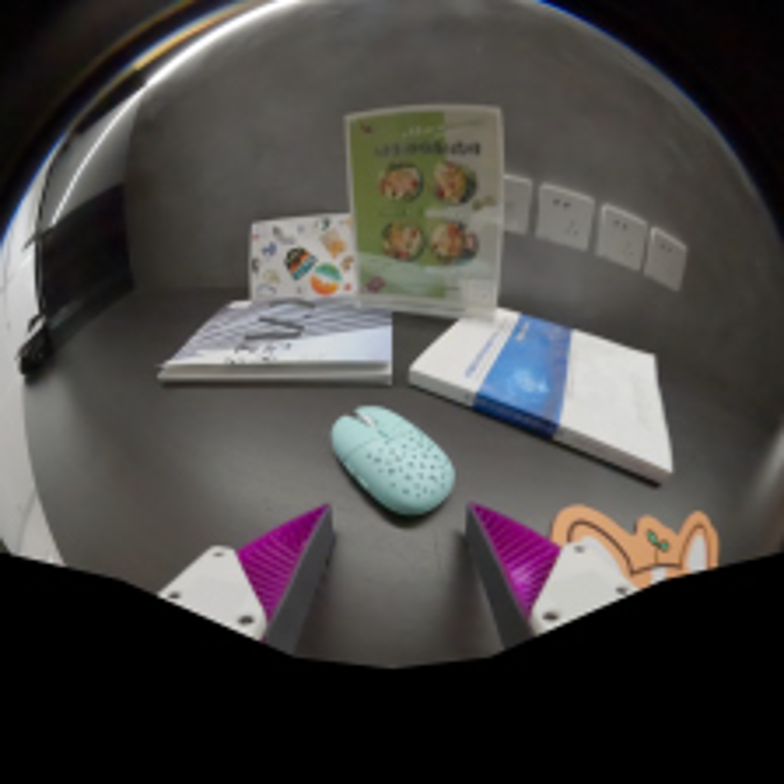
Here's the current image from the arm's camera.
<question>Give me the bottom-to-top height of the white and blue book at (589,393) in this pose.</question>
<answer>2.9 cm</answer>
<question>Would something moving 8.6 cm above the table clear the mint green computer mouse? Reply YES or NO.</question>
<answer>YES</answer>
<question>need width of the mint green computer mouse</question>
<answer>5.2 cm</answer>
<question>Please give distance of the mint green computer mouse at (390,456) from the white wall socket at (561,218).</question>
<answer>40.2 cm</answer>
